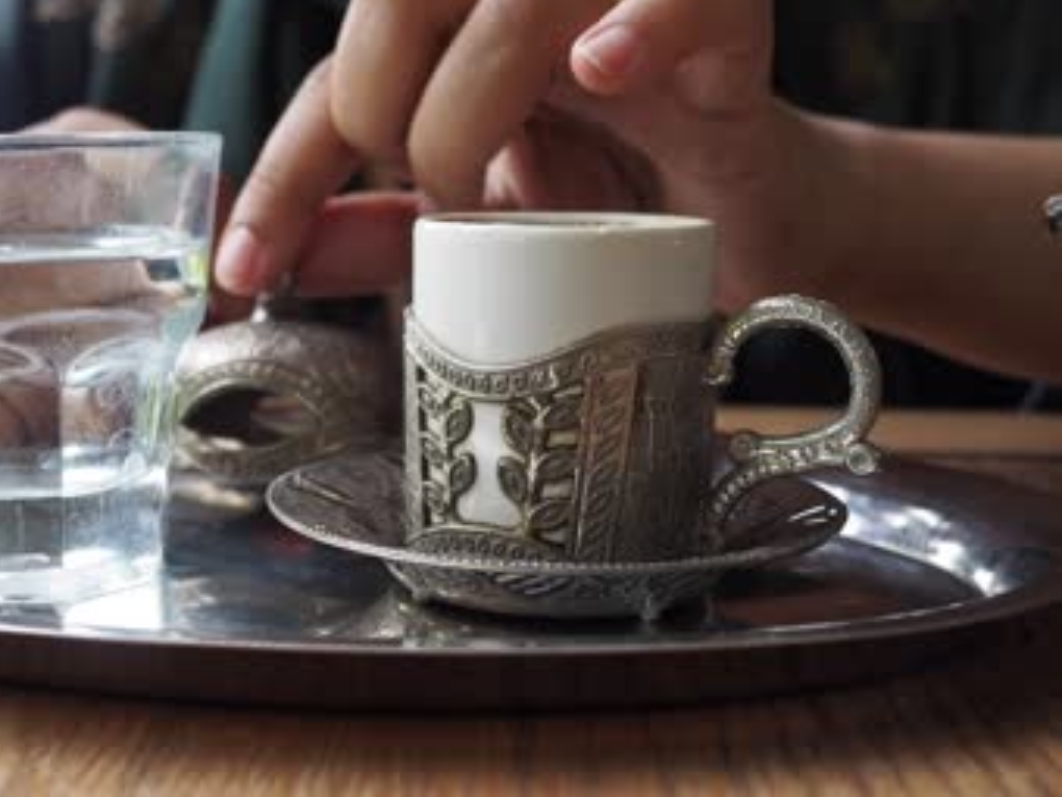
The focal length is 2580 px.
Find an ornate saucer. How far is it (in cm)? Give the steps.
Pixel: (535, 582)
Edges: (273, 507), (835, 532)
Span in pixels = sqrt((835 - 273)^2 + (532 - 507)^2) = 563 px
True span: about 11.1 cm
Distance from the camera = focal length * true span / span in pixels = 2580 * 11.1 / 563 = 50.9 cm
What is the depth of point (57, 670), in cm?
45.5
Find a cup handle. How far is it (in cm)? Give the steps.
Pixel: (804, 445)
Edges: (716, 542), (835, 307)
Span in pixels = sqrt((835 - 716)^2 + (542 - 307)^2) = 263 px
True span: about 5.0 cm
Distance from the camera = focal length * true span / span in pixels = 2580 * 5.0 / 263 = 49.0 cm
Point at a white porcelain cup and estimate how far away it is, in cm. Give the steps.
Pixel: (588, 389)
Edges: (407, 357), (869, 426)
Span in pixels = sqrt((869 - 407)^2 + (426 - 357)^2) = 467 px
True span: about 8.9 cm
Distance from the camera = focal length * true span / span in pixels = 2580 * 8.9 / 467 = 49.2 cm
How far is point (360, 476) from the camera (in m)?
0.556
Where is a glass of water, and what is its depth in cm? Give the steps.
Pixel: (14, 345)
Edges: (1, 139), (26, 601)
Span in pixels = sqrt((26 - 1)^2 + (601 - 139)^2) = 463 px
True span: about 9.3 cm
Distance from the camera = focal length * true span / span in pixels = 2580 * 9.3 / 463 = 51.8 cm
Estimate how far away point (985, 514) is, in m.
0.555
